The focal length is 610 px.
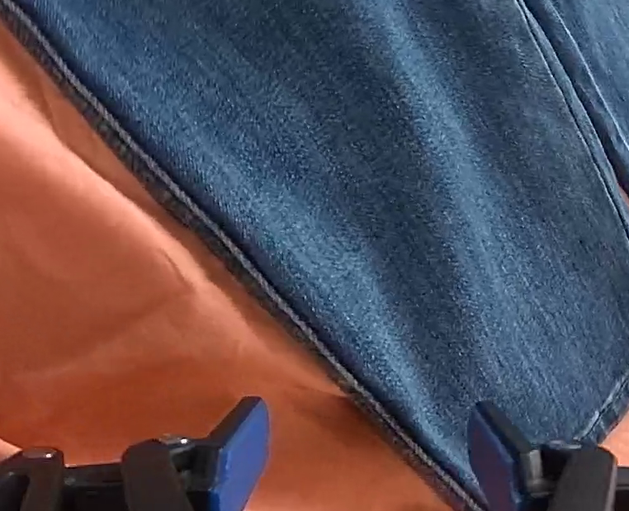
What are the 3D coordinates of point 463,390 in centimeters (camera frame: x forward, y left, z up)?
(20.9, -5.2, -4.8)

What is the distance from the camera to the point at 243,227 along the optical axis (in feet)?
0.57

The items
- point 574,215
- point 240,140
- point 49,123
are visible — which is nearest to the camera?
point 49,123

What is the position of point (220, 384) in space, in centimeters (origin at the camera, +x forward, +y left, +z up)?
(17.4, 2.7, -3.7)

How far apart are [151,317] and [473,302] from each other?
0.369ft

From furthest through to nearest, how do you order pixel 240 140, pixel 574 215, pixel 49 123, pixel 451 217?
pixel 574 215, pixel 451 217, pixel 240 140, pixel 49 123

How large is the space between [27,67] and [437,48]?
0.15 metres

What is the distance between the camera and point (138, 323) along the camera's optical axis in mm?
164

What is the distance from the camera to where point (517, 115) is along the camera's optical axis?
0.772ft

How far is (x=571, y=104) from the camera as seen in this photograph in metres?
0.25

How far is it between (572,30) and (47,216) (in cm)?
25.1

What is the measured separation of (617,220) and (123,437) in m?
0.22

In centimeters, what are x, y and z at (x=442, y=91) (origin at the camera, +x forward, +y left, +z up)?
(22.2, -4.7, 6.2)

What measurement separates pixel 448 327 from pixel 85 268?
0.12 m

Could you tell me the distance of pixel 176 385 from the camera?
17.0cm

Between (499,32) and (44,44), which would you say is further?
(499,32)

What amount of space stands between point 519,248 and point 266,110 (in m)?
0.11

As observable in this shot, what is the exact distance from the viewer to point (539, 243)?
0.776 ft

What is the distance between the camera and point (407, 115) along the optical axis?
0.679 ft

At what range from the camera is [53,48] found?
0.16 meters

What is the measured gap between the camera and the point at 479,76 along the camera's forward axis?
230 mm

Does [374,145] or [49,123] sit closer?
[49,123]

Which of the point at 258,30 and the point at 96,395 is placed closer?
the point at 96,395
